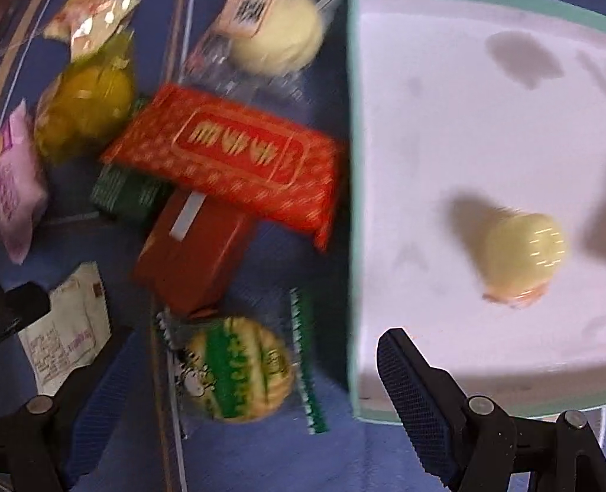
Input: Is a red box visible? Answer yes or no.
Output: yes
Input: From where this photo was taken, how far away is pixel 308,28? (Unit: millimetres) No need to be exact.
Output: approximately 167 millimetres
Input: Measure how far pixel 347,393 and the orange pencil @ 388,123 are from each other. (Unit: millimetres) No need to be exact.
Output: not in view
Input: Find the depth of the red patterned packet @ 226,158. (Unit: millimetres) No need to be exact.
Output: approximately 159 millimetres
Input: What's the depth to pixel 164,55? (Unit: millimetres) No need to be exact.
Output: approximately 216 millimetres
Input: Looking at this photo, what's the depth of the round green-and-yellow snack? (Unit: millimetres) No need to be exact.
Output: approximately 150 millimetres
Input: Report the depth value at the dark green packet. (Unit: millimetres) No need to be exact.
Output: approximately 170 millimetres
